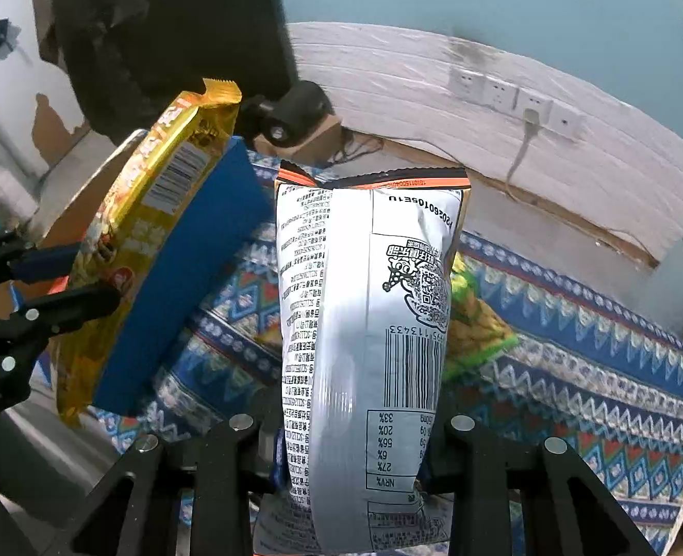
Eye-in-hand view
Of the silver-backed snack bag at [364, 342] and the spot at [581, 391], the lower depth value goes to the silver-backed snack bag at [364, 342].
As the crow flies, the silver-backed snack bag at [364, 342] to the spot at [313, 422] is 1 in.
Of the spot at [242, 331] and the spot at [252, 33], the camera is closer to the spot at [242, 331].
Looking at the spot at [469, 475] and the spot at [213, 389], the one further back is the spot at [213, 389].
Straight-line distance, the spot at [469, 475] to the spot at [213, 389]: 10 in.
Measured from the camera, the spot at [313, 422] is 3 in away.
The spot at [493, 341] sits 10 in from the camera.
